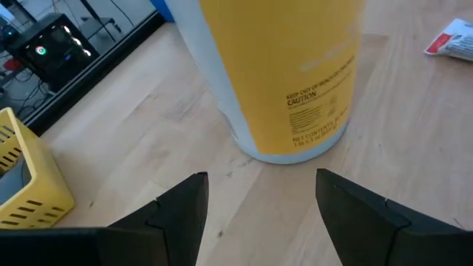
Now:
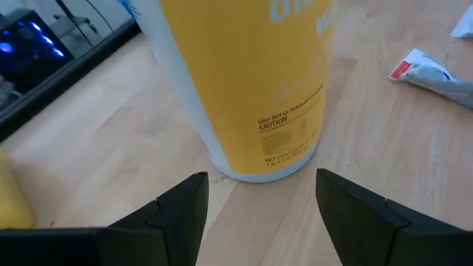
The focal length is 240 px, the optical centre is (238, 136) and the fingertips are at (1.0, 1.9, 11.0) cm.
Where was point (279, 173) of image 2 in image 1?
[307, 154]
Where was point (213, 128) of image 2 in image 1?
[240, 105]
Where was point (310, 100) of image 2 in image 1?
[340, 73]
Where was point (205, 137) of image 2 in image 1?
[231, 116]
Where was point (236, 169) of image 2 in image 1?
[262, 150]
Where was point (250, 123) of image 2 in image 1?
[278, 99]
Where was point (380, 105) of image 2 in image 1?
[415, 81]
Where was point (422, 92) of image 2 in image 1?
[465, 65]
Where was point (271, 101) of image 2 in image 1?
[300, 74]
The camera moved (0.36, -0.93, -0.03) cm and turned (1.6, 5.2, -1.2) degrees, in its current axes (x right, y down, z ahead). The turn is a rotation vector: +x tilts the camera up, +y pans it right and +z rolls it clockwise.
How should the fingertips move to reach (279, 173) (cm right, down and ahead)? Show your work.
Match in image 1: (307, 154)
Lens distortion: small
Corrected for the turn = (307, 154) rotated by (-1.6, -5.2, 1.2) degrees = (284, 161)
Parallax in y = 161 - 173 = -12 px
Pixels from centre = 161 - 136 = 25 px
Depth = (focal length * move down - pixels from centre * move ahead) / parallax = (240 * (-0.93) - 25 * (-0.03)) / (-12) = (-223.2 - (-0.75)) / (-12) = -222.45 / (-12) = 18.5 cm
Right of the camera = (x - centre x) * depth / focal length = (279 - 238) * 18.5 / 240 = 3.2 cm
Down from the camera = (y - centre y) * depth / focal length = (173 - 136) * 18.5 / 240 = 2.9 cm
From the fingertips = (right, down, depth) - fingertips = (3.2, 2.9, 18.5) - (1.0, 1.9, 11.0) = (2.2, 1.0, 7.5) cm
Between the fingers? no
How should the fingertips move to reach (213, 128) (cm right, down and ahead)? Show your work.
Match in image 1: (240, 105)
Lens distortion: small
Corrected for the turn = (240, 105) rotated by (-1.6, -5.2, 1.2) degrees = (219, 112)
Parallax in y = 112 - 128 = -16 px
Pixels from centre = 112 - 136 = -24 px
Depth = (focal length * move down - pixels from centre * move ahead) / parallax = (240 * (-0.93) - (-24) * (-0.03)) / (-16) = (-223.2 - 0.72) / (-16) = -223.92 / (-16) = 14.0 cm
Right of the camera = (x - centre x) * depth / focal length = (213 - 238) * 14.0 / 240 = -1.5 cm
Down from the camera = (y - centre y) * depth / focal length = (128 - 136) * 14.0 / 240 = -0.5 cm
From the fingertips = (right, down, depth) - fingertips = (-1.5, -0.5, 14.0) - (1.0, 1.9, 11.0) = (-2.5, -2.4, 3.0) cm
Between the fingers? no
